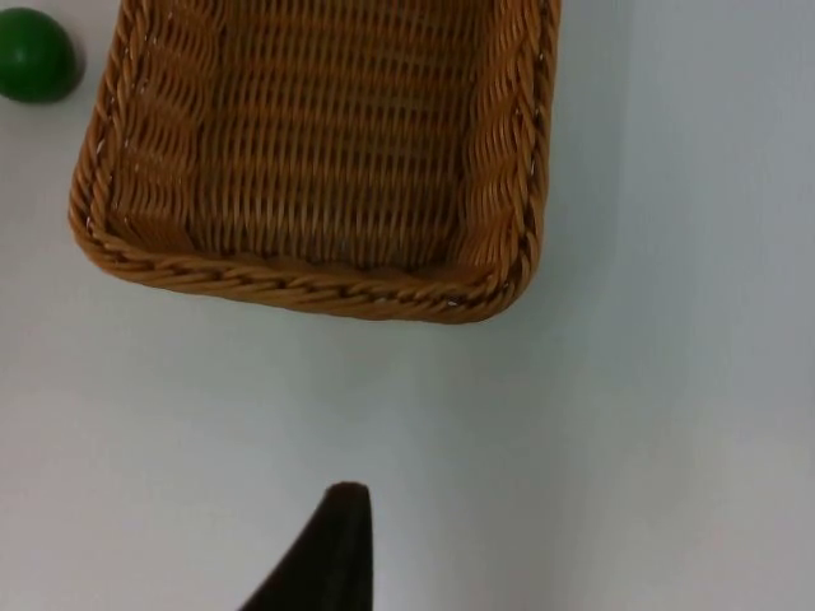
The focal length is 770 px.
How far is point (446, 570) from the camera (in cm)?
35.5
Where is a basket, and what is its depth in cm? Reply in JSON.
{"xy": [307, 285], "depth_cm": 32.0}
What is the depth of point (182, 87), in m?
0.374
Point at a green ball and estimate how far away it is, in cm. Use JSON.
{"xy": [35, 54], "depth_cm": 37.1}
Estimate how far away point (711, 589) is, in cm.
35.2
